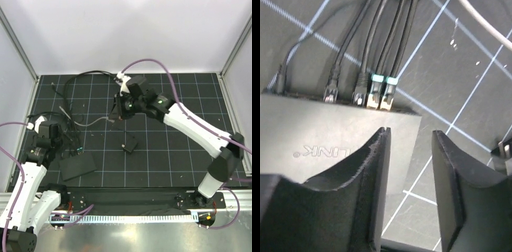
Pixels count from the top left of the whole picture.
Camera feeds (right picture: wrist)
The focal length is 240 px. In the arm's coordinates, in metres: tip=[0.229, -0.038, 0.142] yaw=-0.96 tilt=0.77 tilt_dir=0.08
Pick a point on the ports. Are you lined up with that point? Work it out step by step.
Ports: at (350, 100)
Going straight down, the gripper lands at: (361, 99)
Gap right in the picture ≈ -0.008 m
Gap up in the picture ≈ -0.001 m
Picture right, in the arm's axes = (cos(yaw), sin(yaw)) = (cos(-0.96), sin(-0.96)) = (0.574, -0.819)
Picture up, in the arm's axes = (-sin(yaw), cos(yaw)) = (0.819, 0.574)
Move = gap right × picture right + gap up × picture up = -0.008 × (0.574, -0.819) + (-0.001) × (0.819, 0.574) = (-0.005, 0.006) m
Goal = tip + move = (0.229, -0.038) + (-0.005, 0.006) = (0.224, -0.032) m
Length of the move = √((-0.005)² + 0.006²) = 0.008 m
Lined up (within 0.02 m)? 0.008 < 0.02, so yes
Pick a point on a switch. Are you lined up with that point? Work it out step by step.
Switch: at (323, 135)
Going straight down, the gripper lands at: (361, 99)
Gap right in the picture ≈ -0.041 m
Gap up in the picture ≈ -0.030 m
Picture right, in the arm's axes = (cos(yaw), sin(yaw)) = (cos(-0.96), sin(-0.96)) = (0.574, -0.819)
Picture up, in the arm's axes = (-sin(yaw), cos(yaw)) = (0.819, 0.574)
Move = gap right × picture right + gap up × picture up = -0.041 × (0.574, -0.819) + (-0.030) × (0.819, 0.574) = (-0.048, 0.016) m
Goal = tip + move = (0.229, -0.038) + (-0.048, 0.016) = (0.181, -0.022) m
Length of the move = √((-0.048)² + 0.016²) = 0.051 m
Lined up (within 0.02 m)? 0.051 ≥ 0.02, so no
